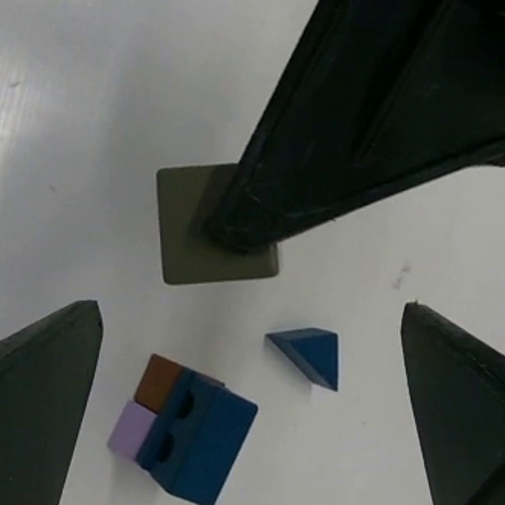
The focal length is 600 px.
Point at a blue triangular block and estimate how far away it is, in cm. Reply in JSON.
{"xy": [310, 350], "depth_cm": 39.7}
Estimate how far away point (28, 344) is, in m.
0.11
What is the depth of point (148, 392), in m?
0.36
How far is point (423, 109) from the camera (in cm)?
13.8
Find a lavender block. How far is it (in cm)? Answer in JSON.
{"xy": [133, 423], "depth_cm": 35.0}
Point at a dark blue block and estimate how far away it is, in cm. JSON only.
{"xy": [199, 450], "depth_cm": 31.1}
